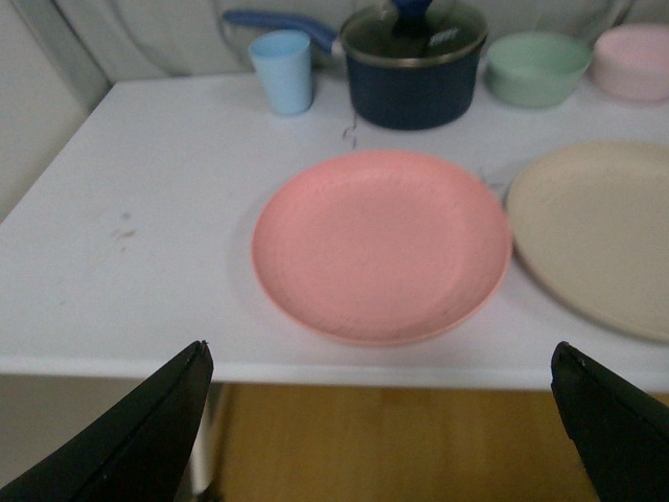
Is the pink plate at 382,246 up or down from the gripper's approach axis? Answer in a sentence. In the gripper's frame, the vertical direction toward the pink plate at 382,246 is down.
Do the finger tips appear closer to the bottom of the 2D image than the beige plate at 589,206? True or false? True.
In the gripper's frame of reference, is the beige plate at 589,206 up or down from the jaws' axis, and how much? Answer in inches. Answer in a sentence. The TCP, moving up or down in the gripper's own frame to center on the beige plate at 589,206, needs to go 3.4 inches down.
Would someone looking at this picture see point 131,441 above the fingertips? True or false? False.
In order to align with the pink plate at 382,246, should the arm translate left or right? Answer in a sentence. For alignment with the pink plate at 382,246, the direction of travel is right.
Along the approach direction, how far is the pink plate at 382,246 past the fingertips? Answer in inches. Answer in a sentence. The forward distance from the fingertips along the gripper's axis to the pink plate at 382,246 is 11.0 inches.
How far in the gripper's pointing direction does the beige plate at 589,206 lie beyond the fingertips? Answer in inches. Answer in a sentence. The remaining forward travel before the fingers are even with the beige plate at 589,206 is 11.4 inches.
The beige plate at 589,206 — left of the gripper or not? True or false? false
